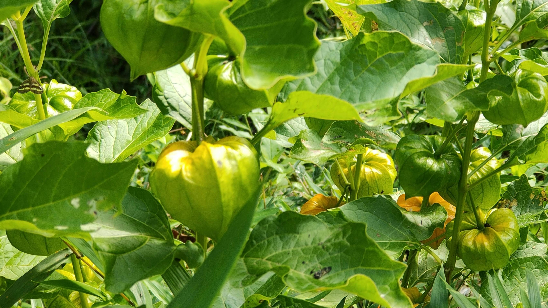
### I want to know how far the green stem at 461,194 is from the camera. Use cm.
Approximately 47.2 cm.

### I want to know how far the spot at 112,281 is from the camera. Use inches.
The camera is 13.9 in from the spot at 112,281.

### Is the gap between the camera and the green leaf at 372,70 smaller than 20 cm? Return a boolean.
False

